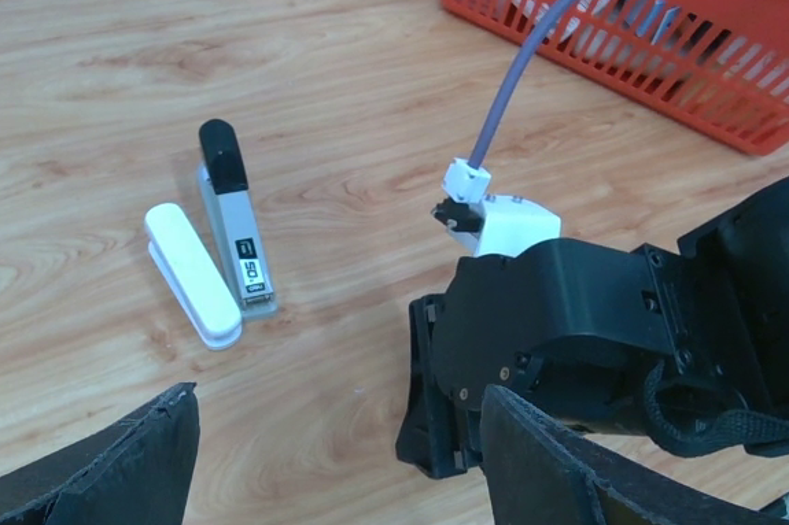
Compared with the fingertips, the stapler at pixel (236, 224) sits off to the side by 7.7 centimeters left.
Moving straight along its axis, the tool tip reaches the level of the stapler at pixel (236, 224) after 24.5 centimeters.
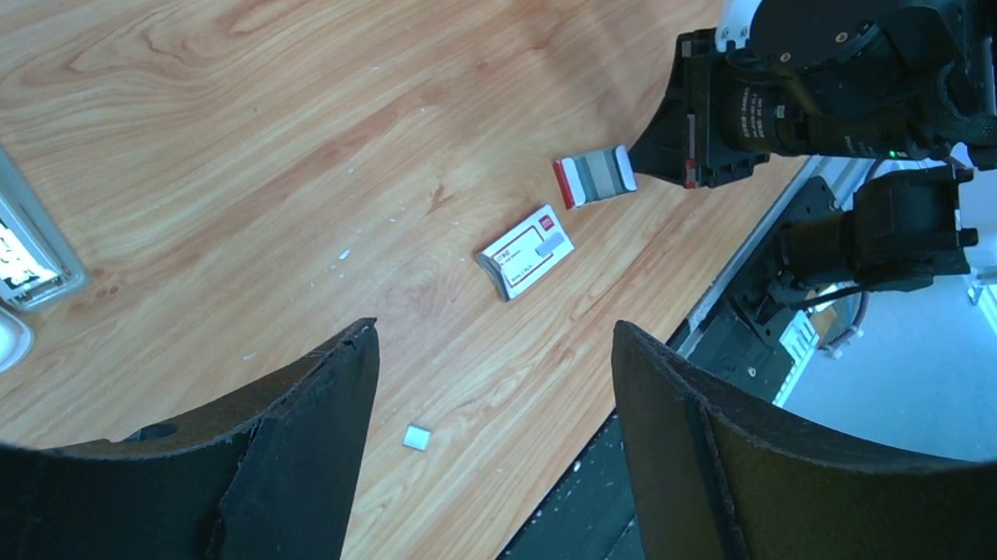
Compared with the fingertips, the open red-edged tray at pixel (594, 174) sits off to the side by 7.5 centimeters right.
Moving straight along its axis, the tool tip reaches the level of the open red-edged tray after 23.8 centimeters.
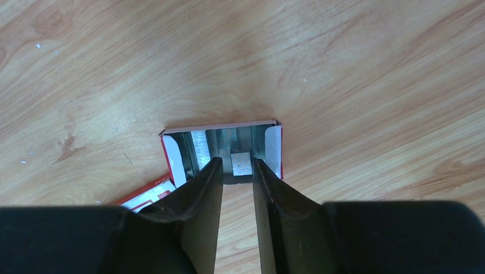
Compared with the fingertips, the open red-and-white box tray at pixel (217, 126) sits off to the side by 0.8 centimeters left.
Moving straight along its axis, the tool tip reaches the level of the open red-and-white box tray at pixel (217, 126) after 1.7 centimeters.
